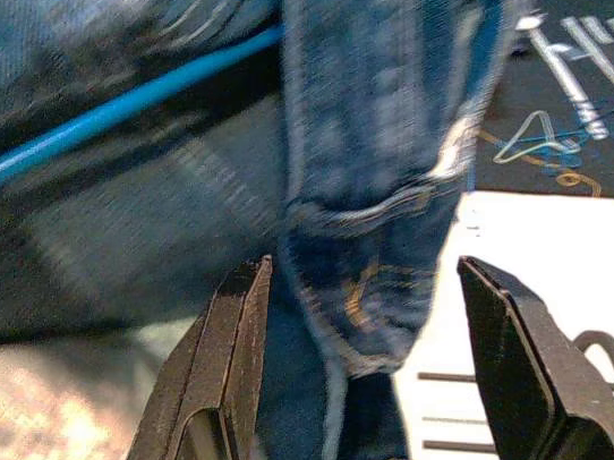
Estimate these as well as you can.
I want the depth gap: how far behind pixel (x=533, y=412) is pixel (x=369, y=104)?
(A) 0.137 metres
(B) 0.041 metres
(C) 0.075 metres
(D) 0.023 metres

B

Work out how far pixel (x=508, y=306) is from the camera's viewpoint.
(A) 0.086 metres
(B) 0.043 metres

A

Please tell me the depth of pixel (x=255, y=357) as seen from the camera.
(A) 0.043 metres
(B) 0.091 metres
(C) 0.063 metres
(D) 0.030 metres

B

What's the difference between how far pixel (x=170, y=193) is and how far pixel (x=141, y=446) is from the camera?
(A) 0.069 metres
(B) 0.041 metres

A

